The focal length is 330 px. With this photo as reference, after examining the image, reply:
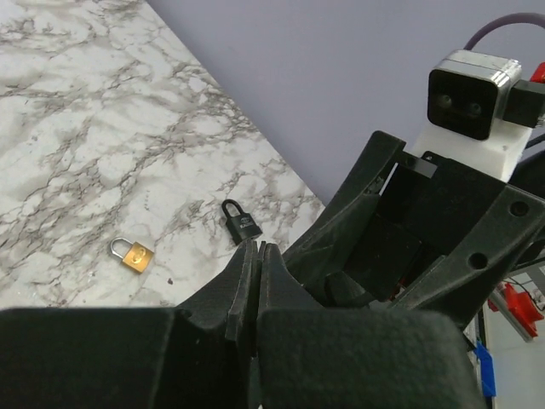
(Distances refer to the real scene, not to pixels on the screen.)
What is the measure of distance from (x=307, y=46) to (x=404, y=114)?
25.6cm

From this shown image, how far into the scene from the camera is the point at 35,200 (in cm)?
42.5

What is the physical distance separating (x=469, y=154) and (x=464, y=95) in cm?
3.6

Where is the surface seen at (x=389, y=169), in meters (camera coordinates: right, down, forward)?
(0.070, -0.024, 0.206)

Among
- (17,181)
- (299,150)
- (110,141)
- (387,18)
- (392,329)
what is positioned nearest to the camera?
(392,329)

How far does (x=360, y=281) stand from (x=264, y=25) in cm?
69.7

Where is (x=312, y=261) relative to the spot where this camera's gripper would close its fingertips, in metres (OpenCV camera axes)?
(0.029, 0.012, 0.046)

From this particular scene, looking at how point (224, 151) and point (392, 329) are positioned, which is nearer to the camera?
point (392, 329)

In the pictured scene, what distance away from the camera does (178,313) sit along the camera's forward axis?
1.50 inches

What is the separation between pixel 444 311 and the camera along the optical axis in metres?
0.184

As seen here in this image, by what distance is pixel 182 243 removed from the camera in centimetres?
53.3

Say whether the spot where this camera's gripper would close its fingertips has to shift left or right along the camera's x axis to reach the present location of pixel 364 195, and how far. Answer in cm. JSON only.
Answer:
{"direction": "right", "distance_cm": 6.1}

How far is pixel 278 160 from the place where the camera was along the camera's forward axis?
82.3 cm

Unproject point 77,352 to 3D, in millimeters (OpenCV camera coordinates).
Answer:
(-19, 13, 31)

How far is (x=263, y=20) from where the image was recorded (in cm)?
73.9

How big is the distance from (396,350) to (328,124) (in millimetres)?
786

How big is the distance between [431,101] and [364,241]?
0.321 ft

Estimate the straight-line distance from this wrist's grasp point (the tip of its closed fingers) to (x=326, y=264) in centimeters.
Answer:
7.5

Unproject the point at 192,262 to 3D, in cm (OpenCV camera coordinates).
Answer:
(-13.1, 8.5, 52.6)

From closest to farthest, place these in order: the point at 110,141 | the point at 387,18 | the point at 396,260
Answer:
the point at 396,260 → the point at 110,141 → the point at 387,18

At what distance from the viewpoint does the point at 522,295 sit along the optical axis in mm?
1276

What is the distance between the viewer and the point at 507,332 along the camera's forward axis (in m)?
2.685

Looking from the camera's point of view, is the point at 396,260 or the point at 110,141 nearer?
the point at 396,260

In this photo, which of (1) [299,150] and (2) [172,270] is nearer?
(2) [172,270]

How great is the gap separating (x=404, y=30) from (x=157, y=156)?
20.48 inches

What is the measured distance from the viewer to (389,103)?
0.703m

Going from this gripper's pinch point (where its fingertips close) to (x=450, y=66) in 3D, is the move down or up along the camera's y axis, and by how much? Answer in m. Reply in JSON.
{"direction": "up", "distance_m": 0.098}
